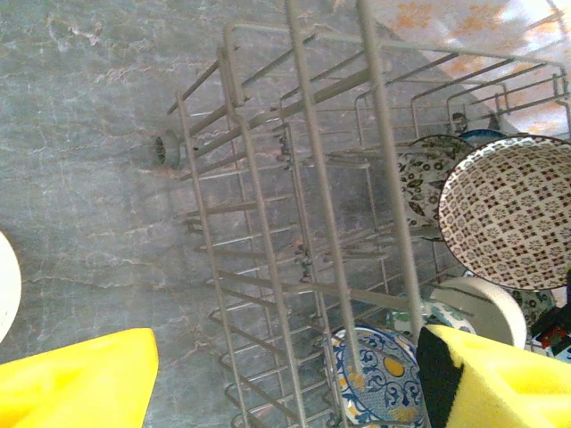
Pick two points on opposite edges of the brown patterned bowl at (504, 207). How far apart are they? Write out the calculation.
Actual size ≈ 11.8 cm
Edge pixels: (504, 139), (504, 285)
Size in the image = 285 - 139 = 146 px
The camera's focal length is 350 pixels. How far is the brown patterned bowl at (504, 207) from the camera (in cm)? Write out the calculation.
Distance = focal length × actual size / size in the image = 350 × 11.8 / 146 = 28.3 cm
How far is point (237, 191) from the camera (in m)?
0.360
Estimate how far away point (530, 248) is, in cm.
29.3
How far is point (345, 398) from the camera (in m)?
0.380
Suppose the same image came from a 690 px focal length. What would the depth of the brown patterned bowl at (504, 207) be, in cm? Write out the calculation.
Distance = focal length × actual size / size in the image = 690 × 11.8 / 146 = 55.8 cm
